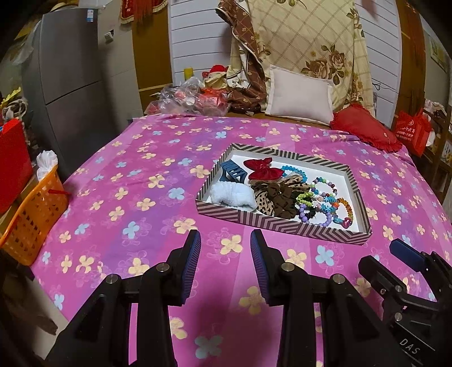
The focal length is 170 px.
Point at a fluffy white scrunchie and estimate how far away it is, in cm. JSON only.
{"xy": [233, 195], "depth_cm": 30.9}
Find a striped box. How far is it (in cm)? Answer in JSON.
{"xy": [278, 225], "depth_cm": 27.4}
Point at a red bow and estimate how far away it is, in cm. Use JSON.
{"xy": [261, 171], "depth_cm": 38.4}
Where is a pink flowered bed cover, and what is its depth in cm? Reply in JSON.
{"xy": [127, 198], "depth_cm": 36.3}
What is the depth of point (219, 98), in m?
0.878
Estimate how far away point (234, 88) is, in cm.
87.6
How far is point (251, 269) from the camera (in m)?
0.239
